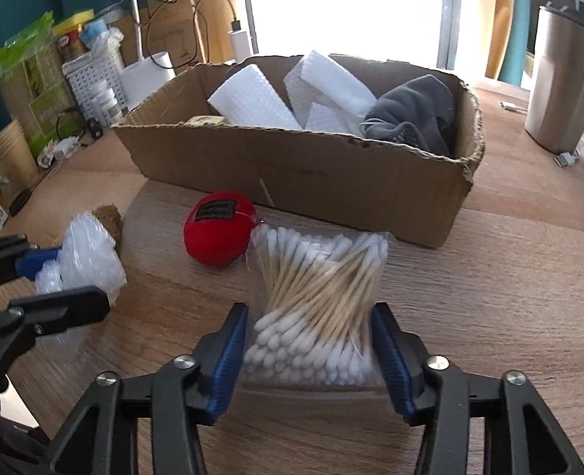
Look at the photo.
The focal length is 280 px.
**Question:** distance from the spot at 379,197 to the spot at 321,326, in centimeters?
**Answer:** Approximately 7.0 centimeters.

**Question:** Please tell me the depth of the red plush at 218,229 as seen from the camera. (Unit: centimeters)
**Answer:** The red plush at 218,229 sits about 15.2 centimeters away.

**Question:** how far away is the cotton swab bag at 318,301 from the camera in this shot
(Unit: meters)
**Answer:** That's 0.111 meters.

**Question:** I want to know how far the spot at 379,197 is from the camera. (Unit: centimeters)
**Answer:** Maybe 13.4 centimeters.

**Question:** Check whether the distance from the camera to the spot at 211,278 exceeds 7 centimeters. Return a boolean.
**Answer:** True

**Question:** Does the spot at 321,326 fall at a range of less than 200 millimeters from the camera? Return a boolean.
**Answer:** True

